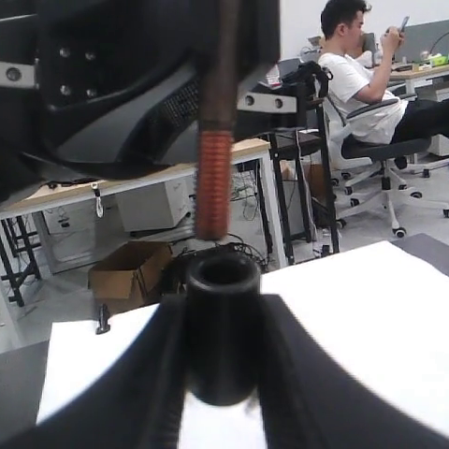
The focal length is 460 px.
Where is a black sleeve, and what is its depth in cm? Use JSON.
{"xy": [222, 327], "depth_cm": 10.2}
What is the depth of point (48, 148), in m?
0.15
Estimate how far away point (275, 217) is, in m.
2.04
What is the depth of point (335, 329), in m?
0.62
